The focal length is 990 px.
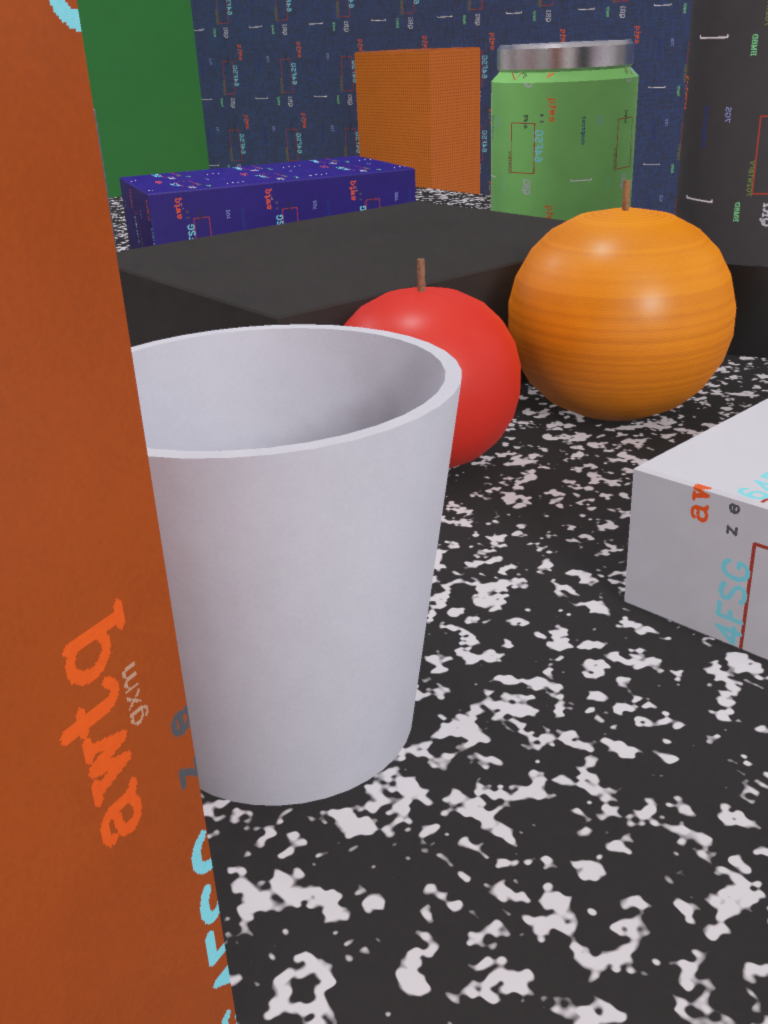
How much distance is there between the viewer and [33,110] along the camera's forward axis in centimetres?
8.9

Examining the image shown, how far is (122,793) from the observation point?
0.383ft

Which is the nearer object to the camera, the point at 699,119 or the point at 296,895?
the point at 296,895

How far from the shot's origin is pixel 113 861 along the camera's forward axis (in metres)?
0.12

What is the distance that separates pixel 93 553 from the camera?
0.11 meters

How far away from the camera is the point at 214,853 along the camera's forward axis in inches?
7.27

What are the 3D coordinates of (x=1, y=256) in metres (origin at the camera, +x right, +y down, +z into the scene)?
(-0.034, -0.023, 0.089)

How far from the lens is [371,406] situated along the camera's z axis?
216 millimetres

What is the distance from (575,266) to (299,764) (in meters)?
0.21

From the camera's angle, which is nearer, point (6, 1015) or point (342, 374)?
point (6, 1015)

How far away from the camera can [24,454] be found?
9.5 cm

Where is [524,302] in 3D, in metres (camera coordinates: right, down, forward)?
(0.050, -0.075, 0.355)

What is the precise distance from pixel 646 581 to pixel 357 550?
4.30 inches

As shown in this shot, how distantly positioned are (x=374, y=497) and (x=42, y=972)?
8.4cm

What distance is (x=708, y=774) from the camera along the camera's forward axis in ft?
0.65

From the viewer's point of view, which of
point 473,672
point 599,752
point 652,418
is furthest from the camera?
point 652,418

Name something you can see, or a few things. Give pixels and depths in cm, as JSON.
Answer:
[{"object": "cup", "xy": [298, 543], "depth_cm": 16.2}]

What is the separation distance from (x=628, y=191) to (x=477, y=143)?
2.98 meters
